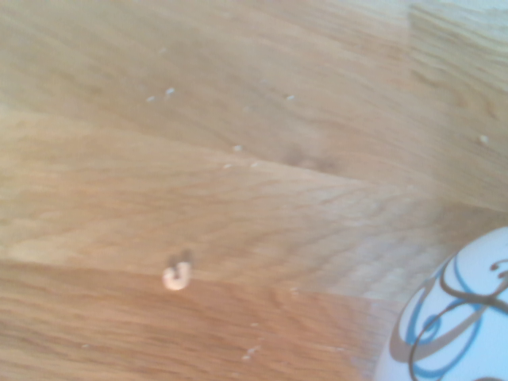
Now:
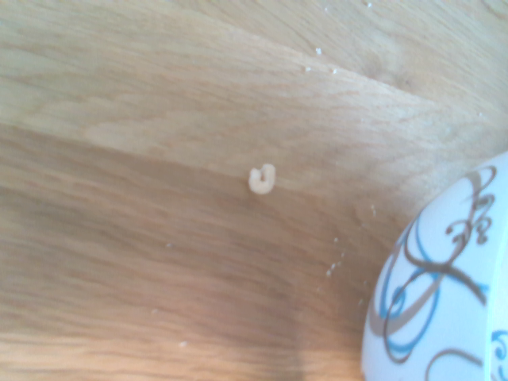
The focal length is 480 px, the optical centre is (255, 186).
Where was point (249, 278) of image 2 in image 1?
[165, 368]
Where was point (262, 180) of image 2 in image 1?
[176, 278]
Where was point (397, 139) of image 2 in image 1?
[319, 220]
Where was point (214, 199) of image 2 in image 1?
[131, 298]
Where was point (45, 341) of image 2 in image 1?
out of view
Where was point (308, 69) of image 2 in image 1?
[227, 166]
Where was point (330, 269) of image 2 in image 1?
[248, 353]
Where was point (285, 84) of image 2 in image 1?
[204, 183]
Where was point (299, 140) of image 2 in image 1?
[218, 233]
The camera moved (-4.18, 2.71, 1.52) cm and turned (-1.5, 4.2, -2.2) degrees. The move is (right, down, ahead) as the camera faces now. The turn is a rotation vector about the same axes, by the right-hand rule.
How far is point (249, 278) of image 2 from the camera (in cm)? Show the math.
Match in image 1: (165, 368)
Lens distortion: small
With the camera's turn undone = (165, 368) rotated by (1.5, -4.2, 2.2) degrees = (122, 352)
Parallax in x = 122 − 249 = -127 px
Pixels from centre = 122 − 255 = -133 px
Depth = (focal length × move right − pixels from centre × move ahead) ÷ parallax = (480 × (-4.18) − (-133) × 1.52) ÷ (-127) = (-2006.4 − (-202.16)) ÷ (-127) = -1804.24 ÷ (-127) = 14.2 cm
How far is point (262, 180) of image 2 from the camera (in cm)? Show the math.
Match in image 1: (176, 278)
Lens distortion: small
With the camera's turn undone = (176, 278) rotated by (1.5, -4.2, 2.2) degrees = (137, 263)
Parallax in x = 137 − 262 = -125 px
Pixels from centre = 137 − 255 = -118 px
Depth = (focal length × move right − pixels from centre × move ahead) ÷ parallax = (480 × (-4.18) − (-118) × 1.52) ÷ (-125) = (-2006.4 − (-179.36)) ÷ (-125) = -1827.04 ÷ (-125) = 14.6 cm
